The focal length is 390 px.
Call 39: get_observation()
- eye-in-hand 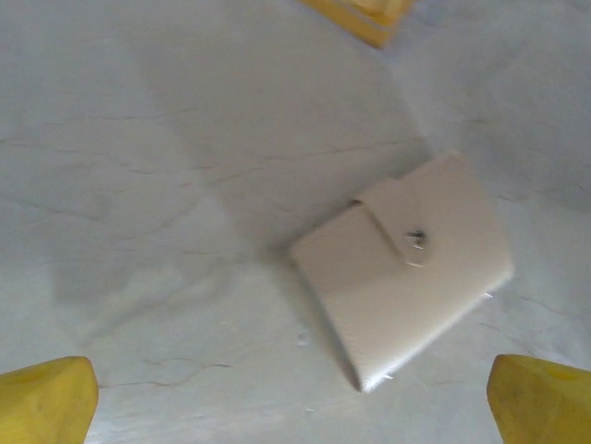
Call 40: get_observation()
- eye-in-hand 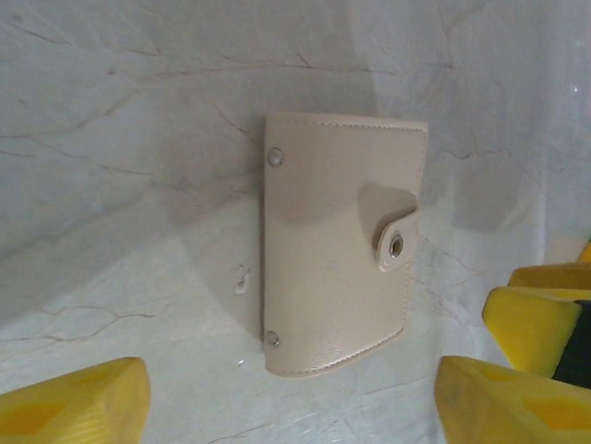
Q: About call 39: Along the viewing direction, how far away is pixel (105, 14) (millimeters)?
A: I'd estimate 163 mm.
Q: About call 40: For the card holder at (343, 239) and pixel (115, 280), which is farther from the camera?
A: The more distant is the card holder at (343, 239).
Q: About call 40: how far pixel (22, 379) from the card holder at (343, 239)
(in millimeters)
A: Looks like 117 mm.
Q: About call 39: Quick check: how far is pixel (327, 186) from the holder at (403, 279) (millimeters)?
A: Best guess: 57 mm.
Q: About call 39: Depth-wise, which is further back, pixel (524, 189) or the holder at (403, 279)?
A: Pixel (524, 189) is farther.
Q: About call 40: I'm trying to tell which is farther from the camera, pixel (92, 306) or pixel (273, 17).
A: Pixel (273, 17) is more distant.
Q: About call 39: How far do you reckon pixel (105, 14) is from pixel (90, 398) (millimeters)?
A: Best guess: 151 mm.
